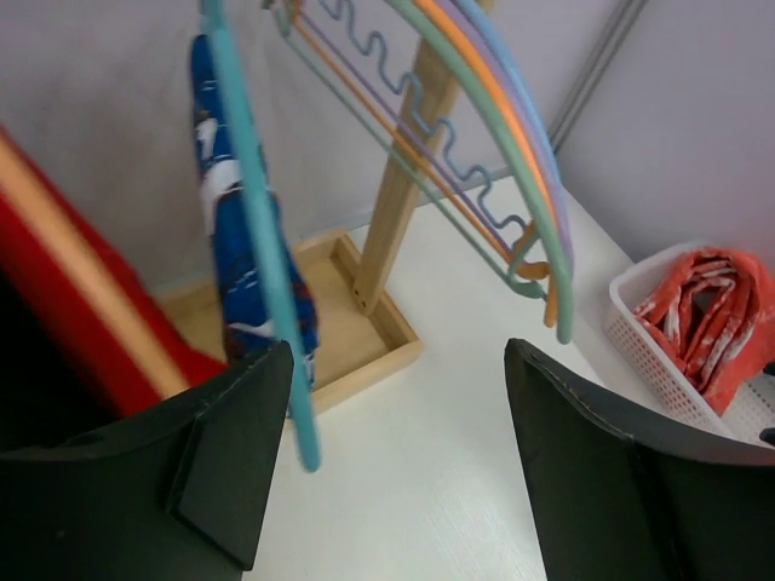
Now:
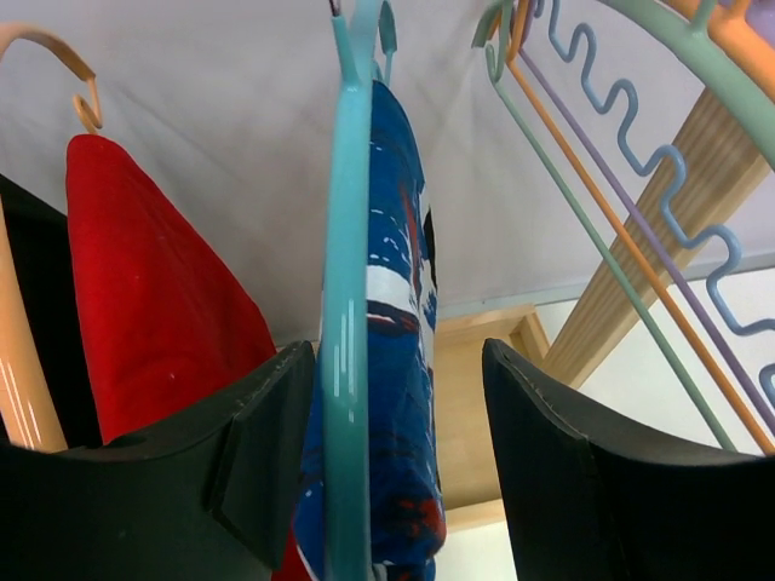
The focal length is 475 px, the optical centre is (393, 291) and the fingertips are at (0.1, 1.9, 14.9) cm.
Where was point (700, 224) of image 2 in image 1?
[434, 120]
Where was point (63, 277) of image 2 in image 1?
out of view
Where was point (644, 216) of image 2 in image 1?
[406, 122]
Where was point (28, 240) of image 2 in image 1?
out of view
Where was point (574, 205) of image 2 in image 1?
[362, 120]
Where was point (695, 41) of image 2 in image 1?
[407, 5]
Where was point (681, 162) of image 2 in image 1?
[417, 82]
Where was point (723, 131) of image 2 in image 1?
[433, 61]
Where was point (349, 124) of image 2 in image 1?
[229, 59]
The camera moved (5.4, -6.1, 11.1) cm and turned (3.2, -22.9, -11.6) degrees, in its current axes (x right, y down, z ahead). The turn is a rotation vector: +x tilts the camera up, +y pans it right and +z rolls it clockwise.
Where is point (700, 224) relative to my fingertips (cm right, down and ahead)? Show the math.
Same point in image 1: (434, 120)
Lens distortion: small
Corrected for the turn = (434, 120) rotated by (-3.2, 22.9, 11.6) degrees = (677, 162)
Parallax in y = 162 − 224 = -62 px
Pixels from centre = 162 − 291 = -129 px
Depth = (focal length × move down − pixels from centre × move ahead) ÷ parallax = (475 × (-6.1) − (-129) × 11.1) ÷ (-62) = (-2897.5 − (-1431.9)) ÷ (-62) = -1465.6 ÷ (-62) = 23.6 cm
Right of the camera ≈ 15.4 cm
Down from the camera ≈ -3.4 cm
Offset = (right, down, depth) − fingertips = (15.4, -3.4, 23.6) − (0.1, 1.9, 14.9) = (15.3, -5.3, 8.7) cm
If I closed now, would that point be between the fingertips? no
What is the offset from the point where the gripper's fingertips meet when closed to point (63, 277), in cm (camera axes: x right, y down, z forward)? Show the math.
Same point in image 1: out of view, so can't triangulate
Depth ≈ 27.8 cm
Right of the camera ≈ -19.6 cm
Down from the camera ≈ -0.8 cm
Offset = (right, down, depth) − fingertips = (-19.6, -0.8, 27.8) − (0.1, 1.9, 14.9) = (-19.7, -2.7, 12.9) cm
If I closed now, would that point be between the fingertips? no
